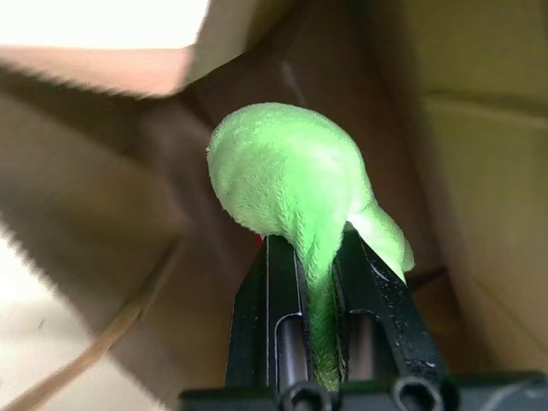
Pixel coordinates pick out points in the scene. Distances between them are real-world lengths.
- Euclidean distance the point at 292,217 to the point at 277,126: 1 in
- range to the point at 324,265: 3 in
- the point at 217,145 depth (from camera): 4 in
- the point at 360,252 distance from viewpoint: 3 in
